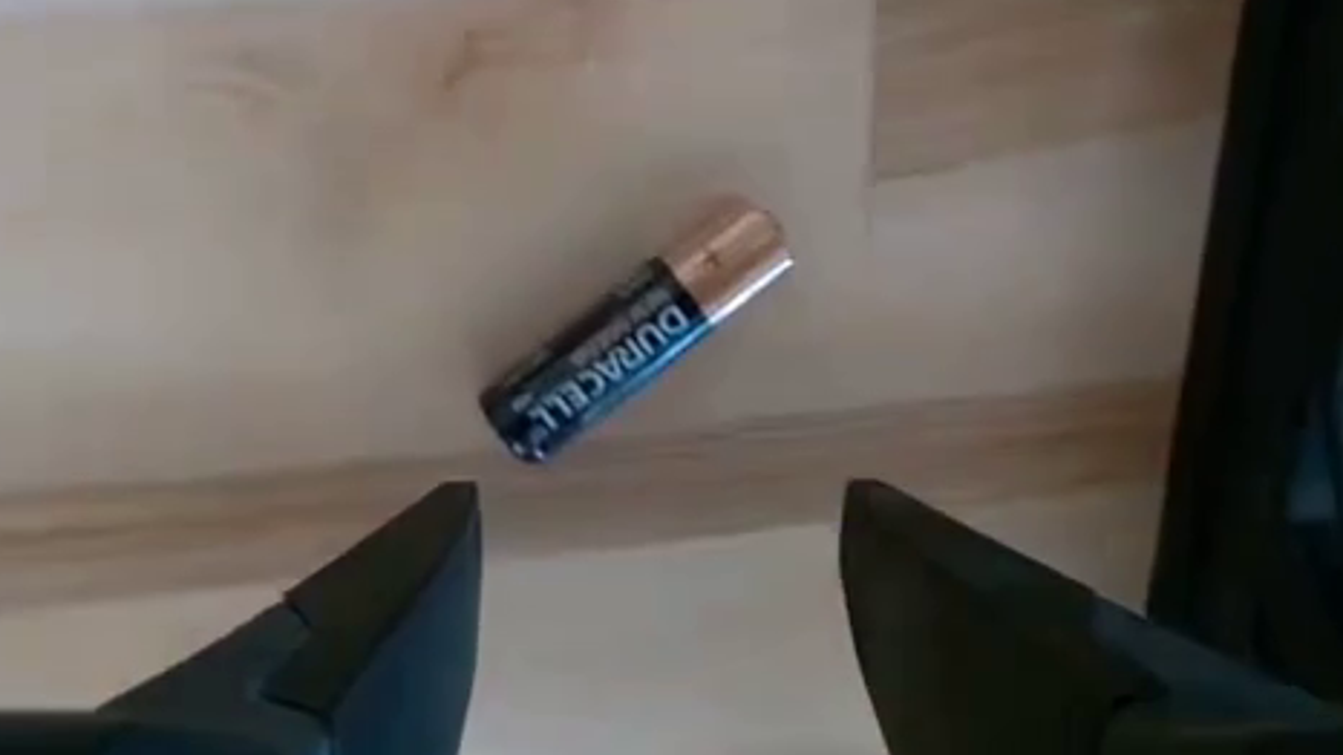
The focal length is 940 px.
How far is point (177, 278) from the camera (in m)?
0.14
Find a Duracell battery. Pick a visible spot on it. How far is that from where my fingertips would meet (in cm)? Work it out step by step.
Where the fingertips would meet: at (651, 526), depth ≈ 10.9 cm
Duracell battery: at (690, 286), depth ≈ 13.6 cm
Ahead = object depth - fingertip depth = 13.6 - 10.9 = 2.7 cm
Right of the fingertips ≈ 0.8 cm
Down from the fingertips ≈ -3.0 cm
Total distance = √(ahead² + right² + down²) = √(2.7² + 0.8² + (-3.0)²) = 4.1 cm
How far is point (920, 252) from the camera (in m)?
0.15
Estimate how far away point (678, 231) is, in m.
0.14
